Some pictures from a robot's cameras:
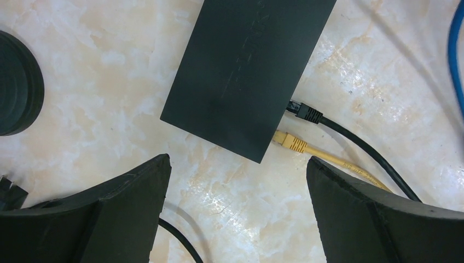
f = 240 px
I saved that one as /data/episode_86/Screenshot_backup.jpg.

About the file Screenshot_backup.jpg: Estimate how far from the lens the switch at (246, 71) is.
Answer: 20.0 cm
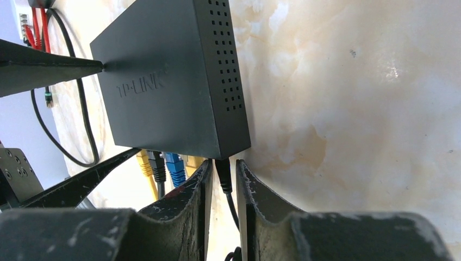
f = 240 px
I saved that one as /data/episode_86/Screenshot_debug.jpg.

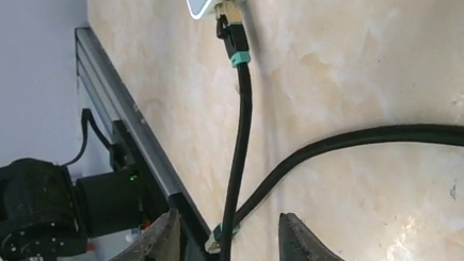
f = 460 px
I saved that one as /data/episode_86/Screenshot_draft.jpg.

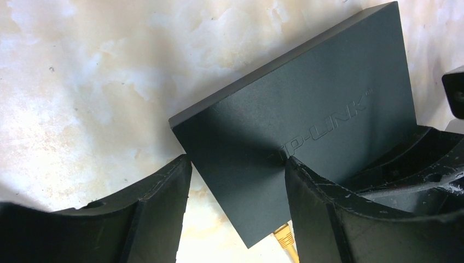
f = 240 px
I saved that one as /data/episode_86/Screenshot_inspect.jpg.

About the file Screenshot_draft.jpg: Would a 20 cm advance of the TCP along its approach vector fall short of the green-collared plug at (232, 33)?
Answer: no
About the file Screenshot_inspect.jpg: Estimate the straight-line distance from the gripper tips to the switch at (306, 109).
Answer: 5.5 cm
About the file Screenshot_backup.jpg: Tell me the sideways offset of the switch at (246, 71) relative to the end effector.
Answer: right 0.9 cm
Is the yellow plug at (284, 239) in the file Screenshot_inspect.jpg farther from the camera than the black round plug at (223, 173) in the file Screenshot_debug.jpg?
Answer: yes
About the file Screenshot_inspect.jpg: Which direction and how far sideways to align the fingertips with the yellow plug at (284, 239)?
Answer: right 3.8 cm
